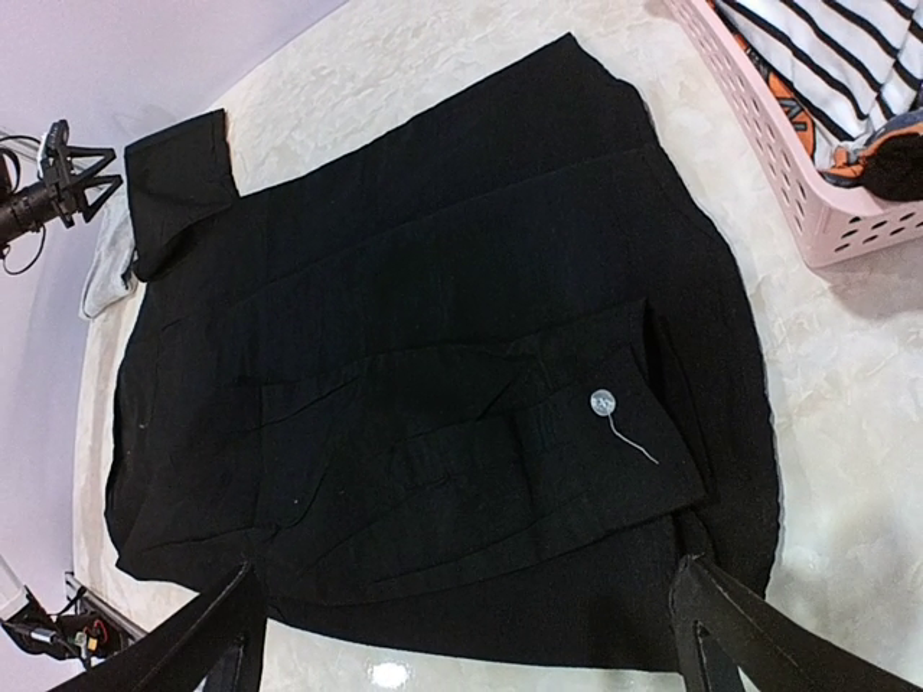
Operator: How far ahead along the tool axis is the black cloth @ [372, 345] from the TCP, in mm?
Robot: Around 212 millimetres
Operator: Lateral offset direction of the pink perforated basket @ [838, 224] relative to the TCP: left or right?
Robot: Right
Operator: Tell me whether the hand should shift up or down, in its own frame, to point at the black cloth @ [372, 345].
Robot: Down
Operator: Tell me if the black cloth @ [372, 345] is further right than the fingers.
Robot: No
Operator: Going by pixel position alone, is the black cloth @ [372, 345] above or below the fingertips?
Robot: Above
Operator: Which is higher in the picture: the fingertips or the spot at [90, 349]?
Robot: The spot at [90, 349]
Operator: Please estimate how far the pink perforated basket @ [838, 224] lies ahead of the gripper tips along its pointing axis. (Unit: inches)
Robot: Around 3.2 inches
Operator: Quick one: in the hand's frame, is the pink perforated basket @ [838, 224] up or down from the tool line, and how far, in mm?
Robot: Up: 68 millimetres
